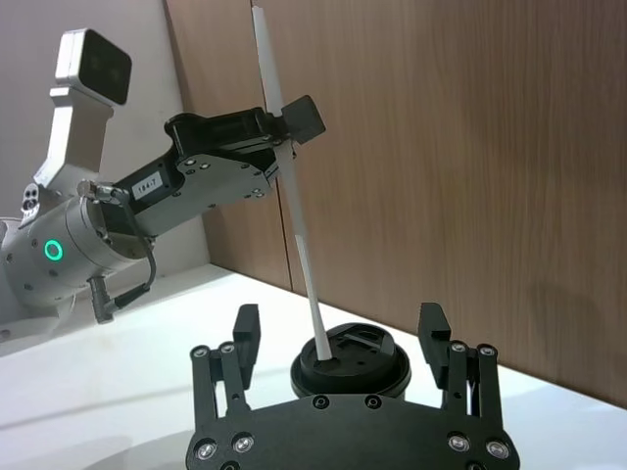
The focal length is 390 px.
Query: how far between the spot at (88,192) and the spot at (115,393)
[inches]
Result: Approximately 13.6 in.
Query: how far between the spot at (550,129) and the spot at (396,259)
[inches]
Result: Approximately 9.3 in.
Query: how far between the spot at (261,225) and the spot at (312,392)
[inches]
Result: Approximately 19.9 in.
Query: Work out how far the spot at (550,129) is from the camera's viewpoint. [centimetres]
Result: Approximately 32.8 cm.
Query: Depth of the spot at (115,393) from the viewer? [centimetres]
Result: Approximately 47.5 cm.
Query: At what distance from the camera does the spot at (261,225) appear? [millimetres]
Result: Approximately 745 mm.
